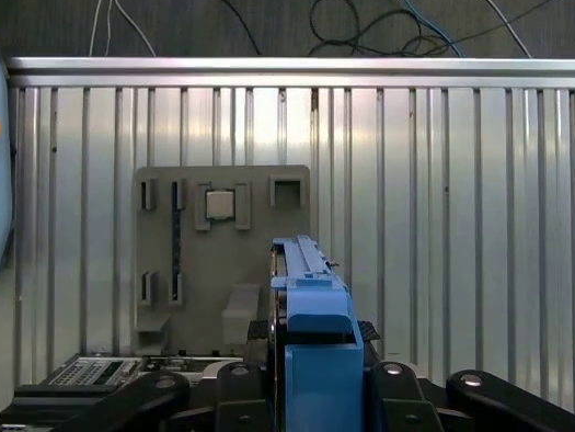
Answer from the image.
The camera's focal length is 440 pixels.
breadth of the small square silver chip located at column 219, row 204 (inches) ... 1.3
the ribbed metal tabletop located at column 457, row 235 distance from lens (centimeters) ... 52.9
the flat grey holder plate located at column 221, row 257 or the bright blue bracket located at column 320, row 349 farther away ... flat grey holder plate
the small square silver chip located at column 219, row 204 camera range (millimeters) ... 509
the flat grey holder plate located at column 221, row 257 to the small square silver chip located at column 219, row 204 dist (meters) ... 0.063
